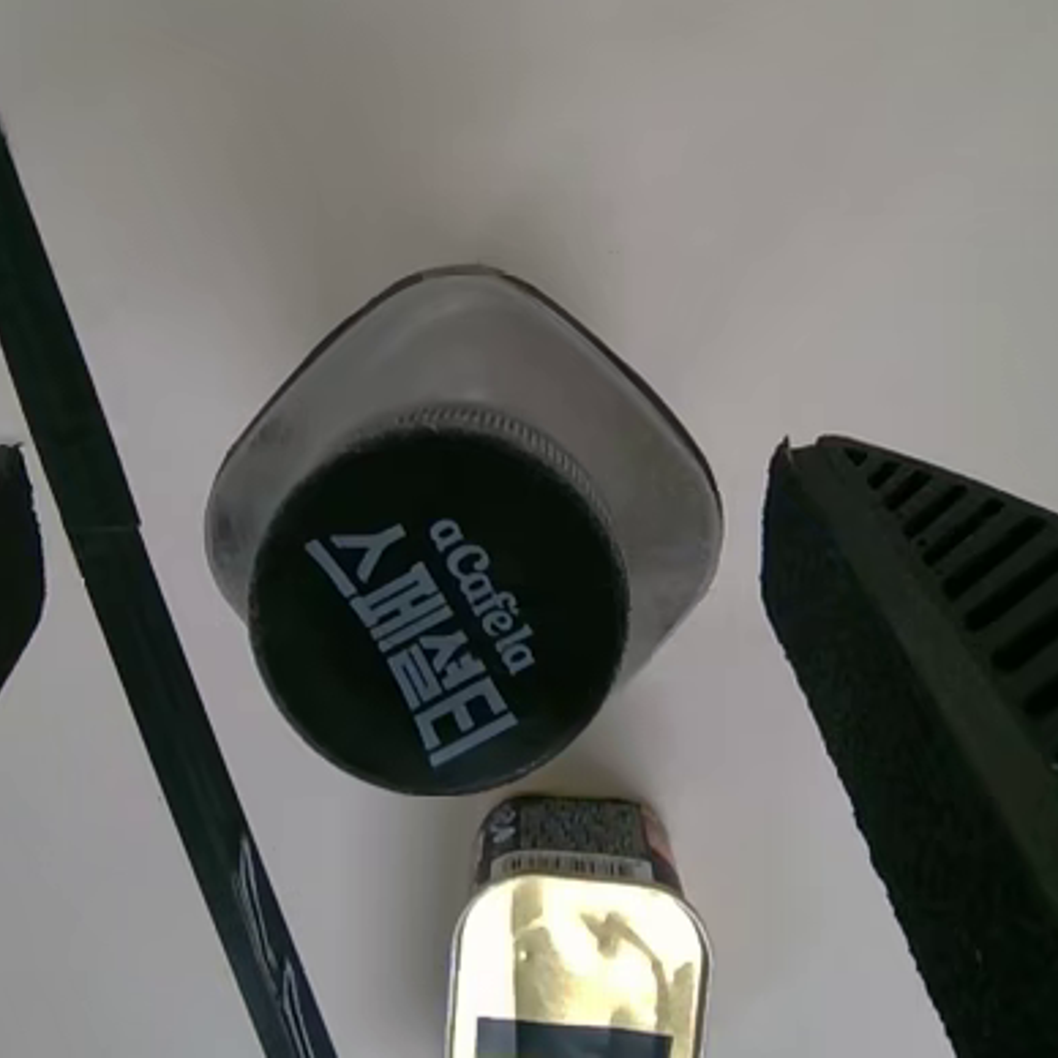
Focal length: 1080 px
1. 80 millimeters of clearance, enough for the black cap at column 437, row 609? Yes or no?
Yes
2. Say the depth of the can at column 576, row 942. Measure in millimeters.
233 millimeters
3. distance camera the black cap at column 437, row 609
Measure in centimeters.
10.8 centimeters
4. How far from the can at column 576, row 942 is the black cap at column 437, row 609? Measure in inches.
6.3 inches
